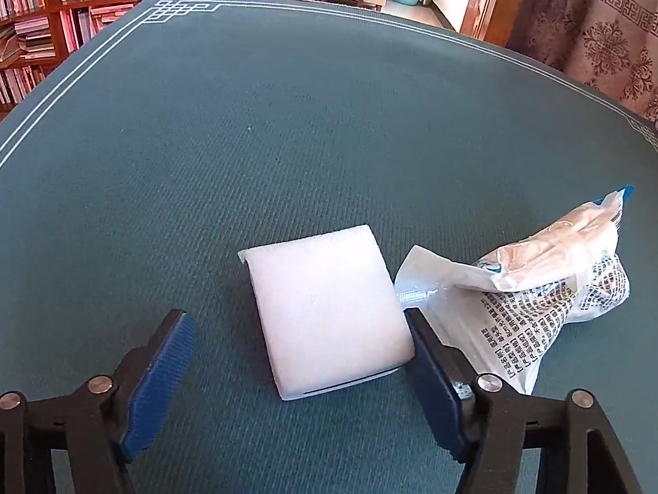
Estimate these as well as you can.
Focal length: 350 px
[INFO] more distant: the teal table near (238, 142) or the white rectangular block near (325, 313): teal table
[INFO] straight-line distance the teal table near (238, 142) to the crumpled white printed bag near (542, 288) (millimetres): 162
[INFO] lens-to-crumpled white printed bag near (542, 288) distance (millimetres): 103
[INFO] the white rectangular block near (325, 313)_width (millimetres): 43
